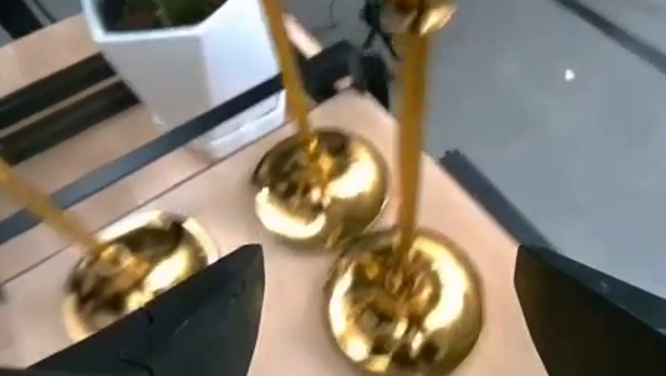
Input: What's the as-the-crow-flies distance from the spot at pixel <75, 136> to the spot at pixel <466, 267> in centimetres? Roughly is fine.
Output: ~42 cm.
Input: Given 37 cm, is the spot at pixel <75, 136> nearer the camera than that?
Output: No.
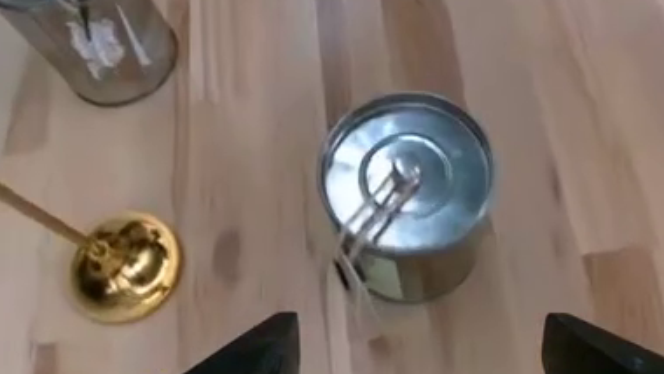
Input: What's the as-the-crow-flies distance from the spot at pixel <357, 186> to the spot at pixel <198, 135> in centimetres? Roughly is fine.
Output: ~16 cm.
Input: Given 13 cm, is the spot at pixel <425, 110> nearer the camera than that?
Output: No.
